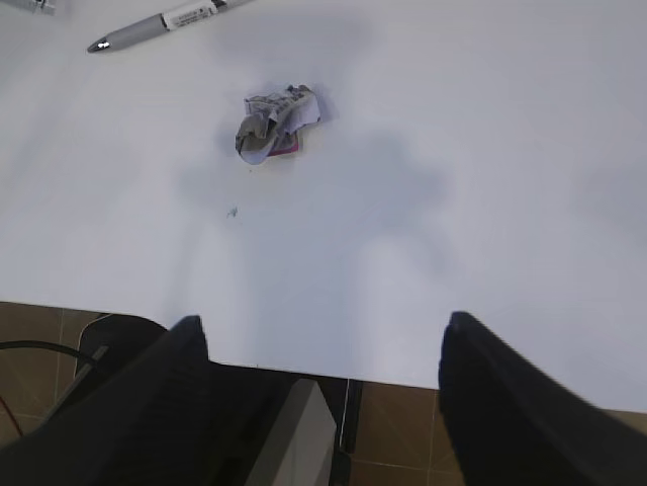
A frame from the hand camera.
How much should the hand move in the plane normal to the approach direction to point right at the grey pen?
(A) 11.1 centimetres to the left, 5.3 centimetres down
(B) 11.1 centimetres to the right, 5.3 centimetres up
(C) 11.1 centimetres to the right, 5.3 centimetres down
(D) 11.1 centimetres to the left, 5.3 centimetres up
D
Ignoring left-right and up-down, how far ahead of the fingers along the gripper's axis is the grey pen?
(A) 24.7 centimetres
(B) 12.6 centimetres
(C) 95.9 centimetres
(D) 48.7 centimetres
A
